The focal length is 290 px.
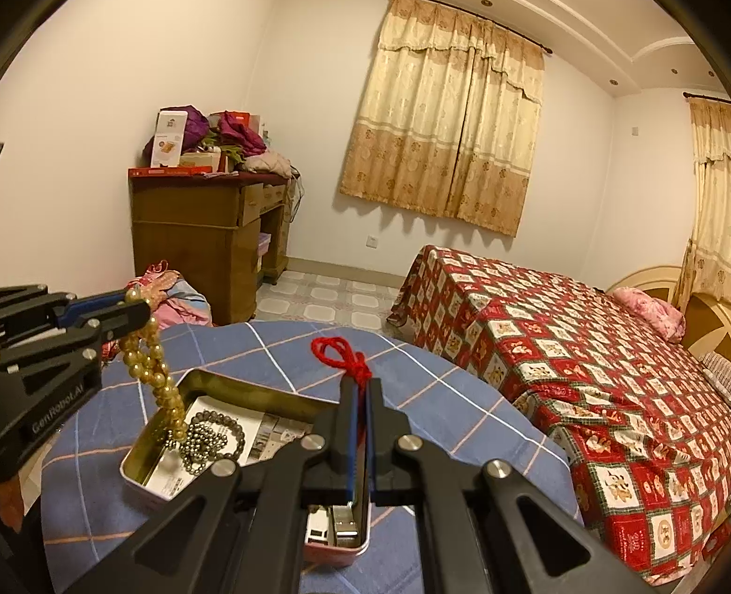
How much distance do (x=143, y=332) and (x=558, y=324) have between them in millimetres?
927

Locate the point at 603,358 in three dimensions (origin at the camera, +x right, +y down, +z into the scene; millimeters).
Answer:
(657, 157, 576)

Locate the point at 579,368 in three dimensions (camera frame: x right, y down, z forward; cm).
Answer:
(47.3, 14.8, 48.8)

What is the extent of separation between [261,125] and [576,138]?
271.4 centimetres

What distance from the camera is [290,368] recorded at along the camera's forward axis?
0.36 metres

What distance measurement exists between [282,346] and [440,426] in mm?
240

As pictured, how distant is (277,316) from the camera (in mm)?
1651

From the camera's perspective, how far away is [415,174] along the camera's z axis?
6.607 feet

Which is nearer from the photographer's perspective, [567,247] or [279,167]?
[279,167]

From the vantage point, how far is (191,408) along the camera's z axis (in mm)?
251

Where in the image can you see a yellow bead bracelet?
(154,369)

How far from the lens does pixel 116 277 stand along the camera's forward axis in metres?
0.94

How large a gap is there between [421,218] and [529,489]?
2.31 m

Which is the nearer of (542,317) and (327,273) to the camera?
(542,317)

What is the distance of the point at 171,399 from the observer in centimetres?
16.9

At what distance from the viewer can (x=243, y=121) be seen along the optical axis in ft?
4.57

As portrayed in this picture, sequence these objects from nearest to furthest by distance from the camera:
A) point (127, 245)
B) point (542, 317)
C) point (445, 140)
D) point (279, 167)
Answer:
point (542, 317)
point (127, 245)
point (279, 167)
point (445, 140)

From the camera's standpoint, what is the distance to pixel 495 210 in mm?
2114

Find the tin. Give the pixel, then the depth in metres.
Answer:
(154,444), 0.184 metres
